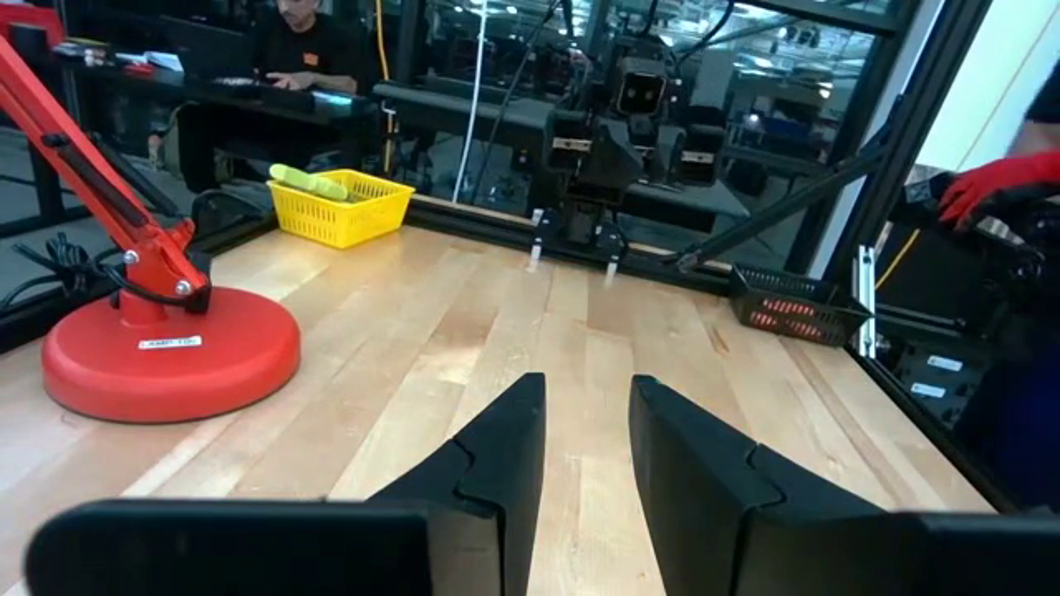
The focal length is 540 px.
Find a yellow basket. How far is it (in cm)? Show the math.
Location: (340, 224)
Edges: (275, 209), (406, 209)
Size in pixels = 406 - 275 = 131 px
True size ≈ 16.0 cm
Distance = focal length × true size / size in pixels = 540 × 16.0 / 131 = 66.0 cm
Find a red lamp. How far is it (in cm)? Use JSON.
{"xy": [171, 356], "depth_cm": 33.3}
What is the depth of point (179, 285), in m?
0.352
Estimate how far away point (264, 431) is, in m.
0.329
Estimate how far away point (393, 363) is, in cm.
42.7
